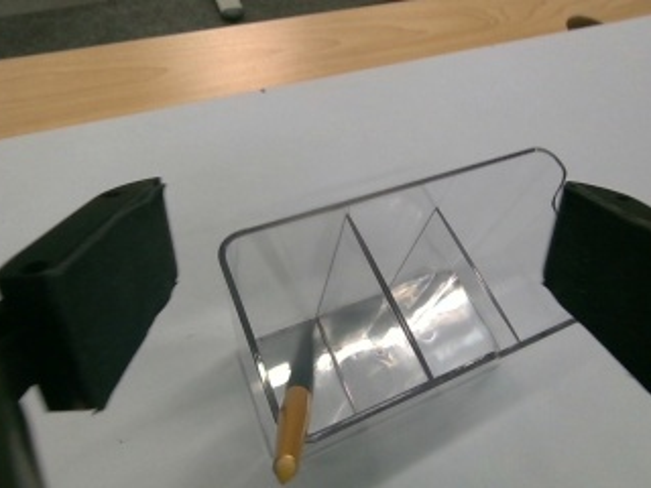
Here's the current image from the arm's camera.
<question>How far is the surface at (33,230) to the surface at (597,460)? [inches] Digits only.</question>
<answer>12.0</answer>
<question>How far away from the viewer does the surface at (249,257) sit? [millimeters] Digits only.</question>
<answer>142</answer>
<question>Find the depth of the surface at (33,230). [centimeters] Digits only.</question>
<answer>23.2</answer>
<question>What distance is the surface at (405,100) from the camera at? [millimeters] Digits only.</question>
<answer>317</answer>
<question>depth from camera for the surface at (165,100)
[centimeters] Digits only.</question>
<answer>31.7</answer>
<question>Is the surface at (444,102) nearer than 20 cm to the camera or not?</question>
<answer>no</answer>
